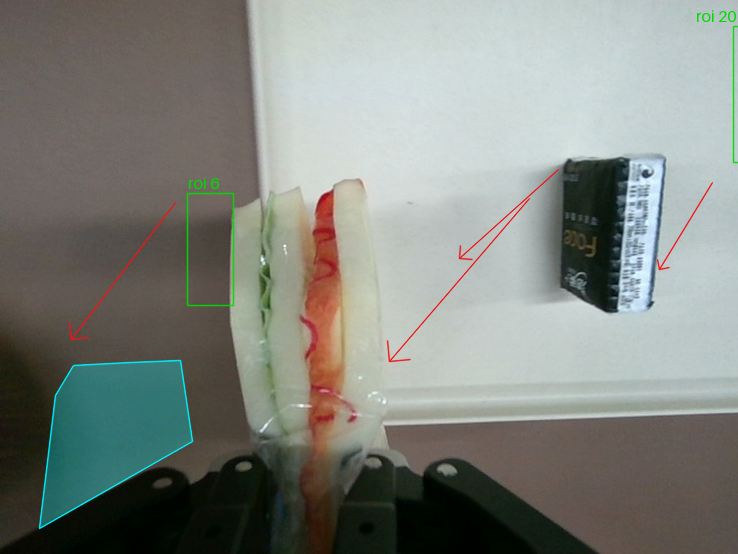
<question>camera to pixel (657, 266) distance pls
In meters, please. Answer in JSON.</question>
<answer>{"value_m": 0.270}</answer>
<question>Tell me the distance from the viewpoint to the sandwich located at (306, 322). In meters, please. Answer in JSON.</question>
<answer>{"value_m": 0.124}</answer>
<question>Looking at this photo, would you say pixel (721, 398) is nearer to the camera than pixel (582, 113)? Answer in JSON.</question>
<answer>{"value": false}</answer>
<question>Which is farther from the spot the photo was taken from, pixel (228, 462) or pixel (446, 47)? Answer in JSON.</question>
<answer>{"value": "pixel (446, 47)"}</answer>
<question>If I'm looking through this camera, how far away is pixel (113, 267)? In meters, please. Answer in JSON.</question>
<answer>{"value_m": 0.262}</answer>
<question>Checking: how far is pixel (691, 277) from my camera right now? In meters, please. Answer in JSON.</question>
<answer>{"value_m": 0.273}</answer>
